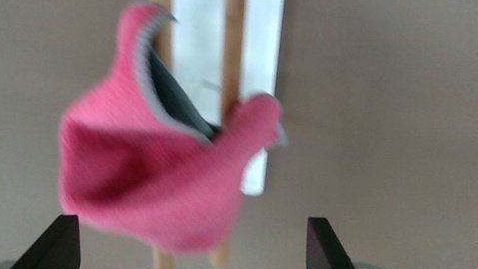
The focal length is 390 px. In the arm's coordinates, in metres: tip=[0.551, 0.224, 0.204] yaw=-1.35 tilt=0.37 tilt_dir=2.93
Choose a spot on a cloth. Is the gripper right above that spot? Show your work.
Cloth: at (166, 174)
Spot straight below the gripper: (221, 132)
Error right in the picture: about -0.026 m
Error up in the picture: about -0.011 m
Picture right, in the arm's axes = (cos(yaw), sin(yaw)) = (cos(-1.35), sin(-1.35)) = (0.219, -0.976)
Picture up, in the arm's axes = (-sin(yaw), cos(yaw)) = (0.976, 0.219)
Move = error right * picture right + error up * picture up = -0.026 * (0.219, -0.976) + (-0.011) * (0.976, 0.219) = (-0.016, 0.023) m
New position = tip + move = (0.551, 0.224) + (-0.016, 0.023) = (0.535, 0.247) m
Distance to move = sqrt((-0.016)^2 + 0.023^2) = 0.028 m
Lined up (within 0.02 m)? 0.028 >= 0.02, so no
